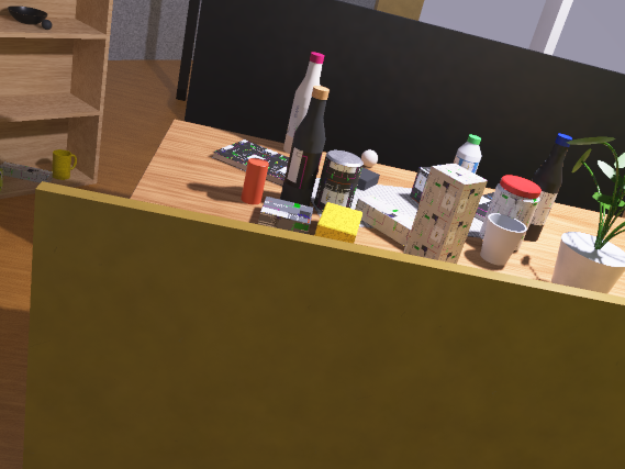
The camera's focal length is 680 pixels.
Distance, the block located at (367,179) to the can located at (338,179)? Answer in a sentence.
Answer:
It's about 0.20 meters.
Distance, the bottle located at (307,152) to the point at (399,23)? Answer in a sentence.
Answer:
It's about 0.73 meters.
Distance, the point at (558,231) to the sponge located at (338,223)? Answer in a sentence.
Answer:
It's about 0.62 meters.
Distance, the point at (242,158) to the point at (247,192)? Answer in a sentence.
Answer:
It's about 0.19 meters.
